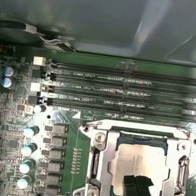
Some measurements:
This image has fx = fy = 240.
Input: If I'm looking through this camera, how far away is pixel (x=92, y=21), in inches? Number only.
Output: 5.3
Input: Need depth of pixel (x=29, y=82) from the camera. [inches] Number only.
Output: 8.1
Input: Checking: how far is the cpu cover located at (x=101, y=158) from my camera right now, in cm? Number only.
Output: 19.7
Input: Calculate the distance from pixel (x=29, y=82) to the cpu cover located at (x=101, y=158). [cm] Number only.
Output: 8.6
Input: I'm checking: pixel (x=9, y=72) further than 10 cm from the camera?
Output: yes
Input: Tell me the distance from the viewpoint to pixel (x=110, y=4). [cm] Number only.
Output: 10.8
